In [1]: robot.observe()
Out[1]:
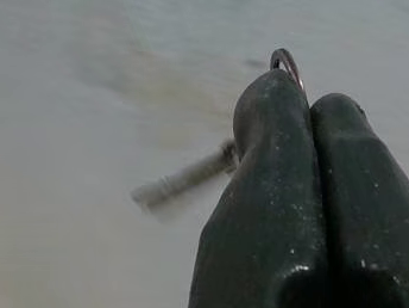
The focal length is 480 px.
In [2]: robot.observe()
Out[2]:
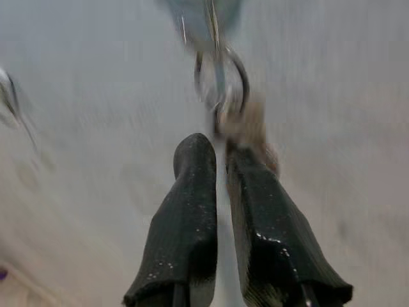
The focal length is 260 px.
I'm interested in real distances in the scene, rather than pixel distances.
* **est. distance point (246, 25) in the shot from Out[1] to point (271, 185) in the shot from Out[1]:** 18 cm.
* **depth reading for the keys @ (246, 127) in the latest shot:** 12 cm.
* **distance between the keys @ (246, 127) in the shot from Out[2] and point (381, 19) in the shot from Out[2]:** 6 cm.
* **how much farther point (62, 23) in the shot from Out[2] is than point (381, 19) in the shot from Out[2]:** 8 cm.
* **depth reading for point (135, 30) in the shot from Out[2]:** 13 cm.
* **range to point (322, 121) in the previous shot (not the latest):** 8 cm.
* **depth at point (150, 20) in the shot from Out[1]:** 25 cm.
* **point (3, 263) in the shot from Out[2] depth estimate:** 104 cm.
